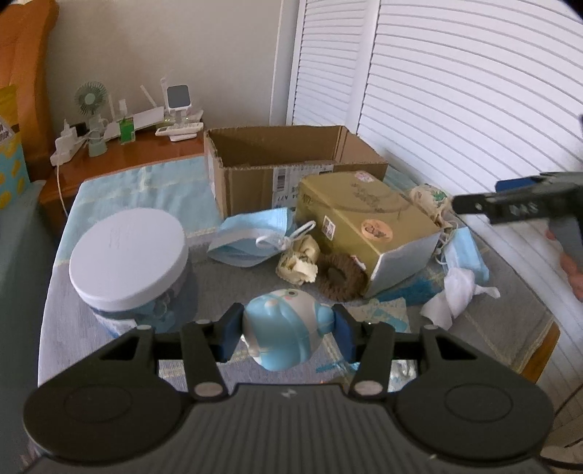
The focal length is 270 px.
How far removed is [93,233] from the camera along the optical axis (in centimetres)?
18.1

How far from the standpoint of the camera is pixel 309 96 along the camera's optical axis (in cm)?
81.6

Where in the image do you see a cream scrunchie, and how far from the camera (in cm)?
[297, 261], 22.4 cm

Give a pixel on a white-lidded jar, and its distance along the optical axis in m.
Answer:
[128,255], 0.169 m

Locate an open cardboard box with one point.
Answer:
[277,164]

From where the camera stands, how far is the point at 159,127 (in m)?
0.721

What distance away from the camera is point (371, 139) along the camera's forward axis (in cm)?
56.2

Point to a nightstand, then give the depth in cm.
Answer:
(120, 150), 60.3 cm

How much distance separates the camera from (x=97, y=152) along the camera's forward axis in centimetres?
57.6

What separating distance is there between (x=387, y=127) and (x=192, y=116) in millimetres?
581

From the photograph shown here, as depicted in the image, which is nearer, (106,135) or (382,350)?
(382,350)

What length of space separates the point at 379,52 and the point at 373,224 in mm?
463

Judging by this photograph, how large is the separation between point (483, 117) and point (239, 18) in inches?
33.22

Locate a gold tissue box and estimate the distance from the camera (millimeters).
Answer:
(368, 219), 238 millimeters

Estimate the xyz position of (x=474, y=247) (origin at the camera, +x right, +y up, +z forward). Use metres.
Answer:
(0.215, -0.002, 0.259)

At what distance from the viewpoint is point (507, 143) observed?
279mm

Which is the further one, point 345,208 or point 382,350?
point 345,208

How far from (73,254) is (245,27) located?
94.9 cm

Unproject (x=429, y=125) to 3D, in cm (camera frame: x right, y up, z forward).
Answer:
(25.5, 21.6, 40.8)

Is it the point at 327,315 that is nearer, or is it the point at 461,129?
the point at 327,315

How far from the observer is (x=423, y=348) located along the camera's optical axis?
0.076 m

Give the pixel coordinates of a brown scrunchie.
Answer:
(343, 277)

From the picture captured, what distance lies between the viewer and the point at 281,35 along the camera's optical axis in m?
0.769
